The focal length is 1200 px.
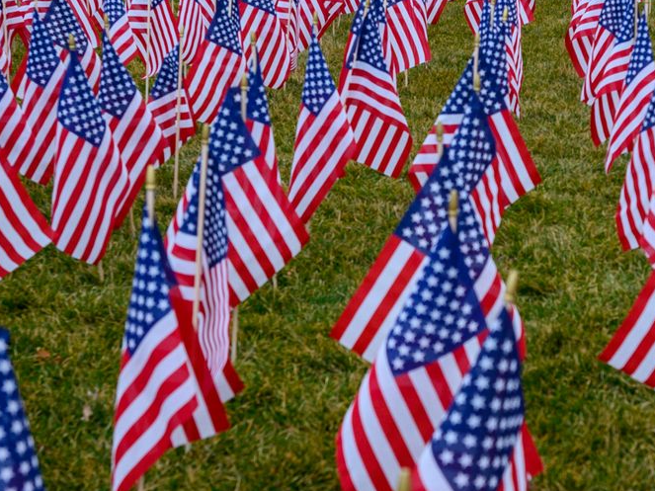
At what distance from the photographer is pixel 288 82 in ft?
42.8

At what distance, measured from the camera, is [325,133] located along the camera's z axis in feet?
24.8

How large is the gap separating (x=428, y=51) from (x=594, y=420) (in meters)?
8.64

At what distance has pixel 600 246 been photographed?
799 cm

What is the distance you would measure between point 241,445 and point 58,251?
2963 mm

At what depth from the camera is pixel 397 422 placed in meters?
4.01

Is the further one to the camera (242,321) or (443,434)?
(242,321)

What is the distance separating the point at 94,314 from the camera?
23.4 ft

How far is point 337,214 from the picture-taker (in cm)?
876

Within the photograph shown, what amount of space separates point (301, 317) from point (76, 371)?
1.32 meters

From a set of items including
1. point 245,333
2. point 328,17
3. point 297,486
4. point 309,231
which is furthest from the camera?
point 328,17

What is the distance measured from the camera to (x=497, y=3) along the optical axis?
40.7 feet

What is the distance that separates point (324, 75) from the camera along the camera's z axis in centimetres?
768

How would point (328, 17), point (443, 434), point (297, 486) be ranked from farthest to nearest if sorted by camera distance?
point (328, 17) → point (297, 486) → point (443, 434)

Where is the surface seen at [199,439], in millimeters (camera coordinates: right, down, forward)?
(-484, 740, 4696)

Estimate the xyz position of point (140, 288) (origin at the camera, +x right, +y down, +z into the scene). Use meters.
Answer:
(-0.64, 0.15, 4.25)

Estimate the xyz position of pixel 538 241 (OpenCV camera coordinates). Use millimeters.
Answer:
(1438, -26, 8054)

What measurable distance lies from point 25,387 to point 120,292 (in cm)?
134

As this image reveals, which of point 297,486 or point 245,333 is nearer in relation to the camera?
point 297,486

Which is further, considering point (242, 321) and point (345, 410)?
point (242, 321)

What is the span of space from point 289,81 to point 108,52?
205 inches

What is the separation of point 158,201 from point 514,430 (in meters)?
6.06

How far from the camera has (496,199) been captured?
273 inches
